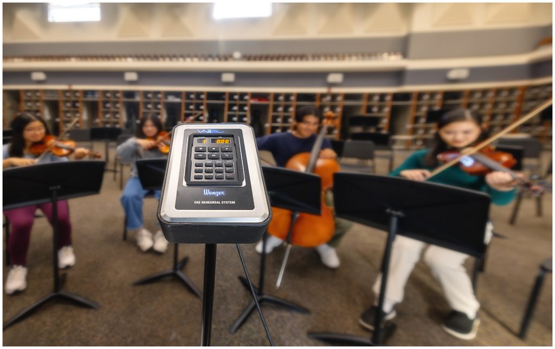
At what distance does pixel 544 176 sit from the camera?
3486mm

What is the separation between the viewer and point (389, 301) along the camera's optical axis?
1438mm

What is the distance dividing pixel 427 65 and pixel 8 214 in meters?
7.57

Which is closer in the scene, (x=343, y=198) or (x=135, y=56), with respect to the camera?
(x=343, y=198)

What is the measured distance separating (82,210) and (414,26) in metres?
7.30

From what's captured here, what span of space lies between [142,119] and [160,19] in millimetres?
6039

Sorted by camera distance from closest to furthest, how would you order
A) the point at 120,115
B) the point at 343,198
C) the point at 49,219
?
the point at 343,198, the point at 49,219, the point at 120,115

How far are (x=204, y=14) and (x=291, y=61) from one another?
252cm

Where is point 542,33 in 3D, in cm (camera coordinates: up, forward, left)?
(304, 581, -570)

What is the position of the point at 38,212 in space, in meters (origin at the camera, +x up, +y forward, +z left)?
(-0.38, 2.69, 2.38)

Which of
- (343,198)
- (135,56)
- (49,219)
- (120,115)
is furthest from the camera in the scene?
(135,56)

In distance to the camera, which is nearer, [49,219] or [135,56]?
[49,219]

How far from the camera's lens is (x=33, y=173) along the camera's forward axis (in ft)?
4.01

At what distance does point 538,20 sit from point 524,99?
1.65 metres

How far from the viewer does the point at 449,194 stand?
984mm

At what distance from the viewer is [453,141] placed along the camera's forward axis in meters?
1.51

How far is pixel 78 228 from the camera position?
2.39 m

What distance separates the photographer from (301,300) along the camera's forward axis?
160 cm

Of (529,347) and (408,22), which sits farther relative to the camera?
(408,22)

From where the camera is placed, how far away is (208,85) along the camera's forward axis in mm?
6305

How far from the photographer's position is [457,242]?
3.43ft

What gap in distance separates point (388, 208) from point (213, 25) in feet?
23.4

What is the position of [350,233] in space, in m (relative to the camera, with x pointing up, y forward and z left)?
(-0.56, 2.54, -0.69)
